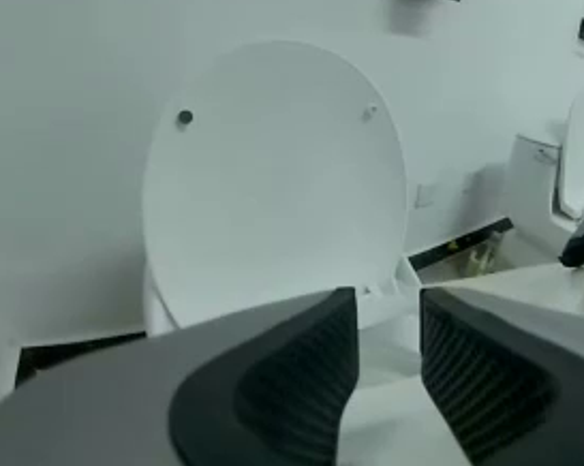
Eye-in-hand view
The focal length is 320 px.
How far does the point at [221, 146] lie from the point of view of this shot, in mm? 386 millimetres, roughly.
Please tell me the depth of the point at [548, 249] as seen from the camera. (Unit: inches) Roughly 33.4 inches.
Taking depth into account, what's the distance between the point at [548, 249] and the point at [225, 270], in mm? roughly 977 millimetres
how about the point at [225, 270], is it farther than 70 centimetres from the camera no
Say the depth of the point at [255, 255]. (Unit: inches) About 17.9 inches.
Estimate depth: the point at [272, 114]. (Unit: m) Maybe 0.393 metres.
